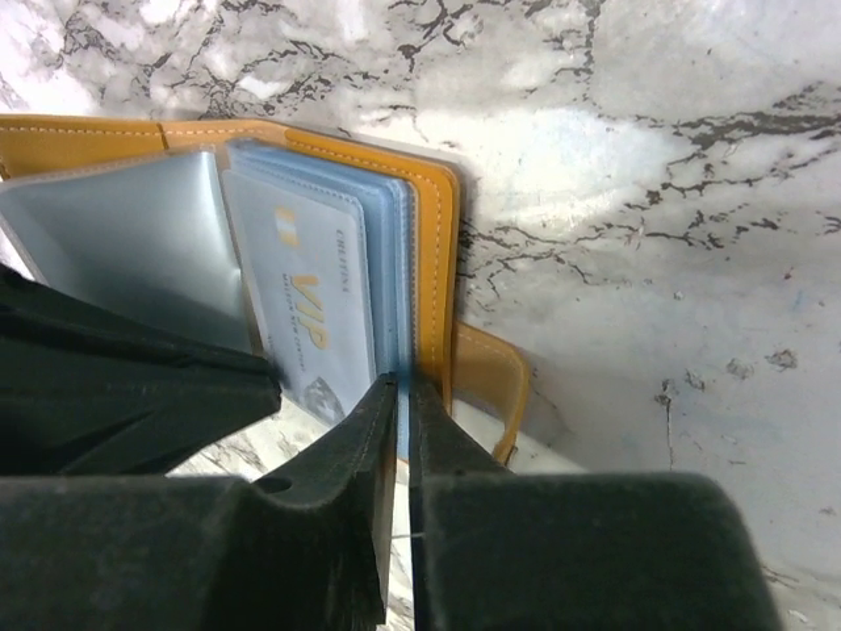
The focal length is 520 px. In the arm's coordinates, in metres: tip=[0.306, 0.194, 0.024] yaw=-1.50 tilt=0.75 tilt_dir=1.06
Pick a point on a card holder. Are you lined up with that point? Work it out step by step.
Card holder: at (456, 354)
Going straight down, the gripper lands at: (405, 386)
Offset right in the image ≈ 0.013 m
Offset up in the image ≈ 0.011 m
Image right, in the arm's axes = (cos(yaw), sin(yaw)) = (cos(-1.50), sin(-1.50)) = (0.071, -0.997)
Image up, in the arm's axes = (-sin(yaw), cos(yaw)) = (0.997, 0.071)
Move = offset right × image right + offset up × image up = 0.013 × (0.071, -0.997) + 0.011 × (0.997, 0.071) = (0.012, -0.012) m
New position = tip + move = (0.306, 0.194) + (0.012, -0.012) = (0.318, 0.182) m
Length of the move = √(0.012² + (-0.012)²) = 0.017 m
Lined up (within 0.02 m)? 0.017 < 0.02, so yes
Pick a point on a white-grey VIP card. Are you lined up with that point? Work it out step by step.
White-grey VIP card: at (302, 246)
Going straight down, the gripper lands at: (405, 386)
Offset right in the image ≈ -0.026 m
Offset up in the image ≈ 0.040 m
Image right, in the arm's axes = (cos(yaw), sin(yaw)) = (cos(-1.50), sin(-1.50)) = (0.071, -0.997)
Image up, in the arm's axes = (-sin(yaw), cos(yaw)) = (0.997, 0.071)
Move = offset right × image right + offset up × image up = -0.026 × (0.071, -0.997) + 0.040 × (0.997, 0.071) = (0.038, 0.029) m
New position = tip + move = (0.306, 0.194) + (0.038, 0.029) = (0.344, 0.223) m
Length of the move = √(0.038² + 0.029²) = 0.048 m
Lined up (within 0.02 m)? 0.048 ≥ 0.02, so no
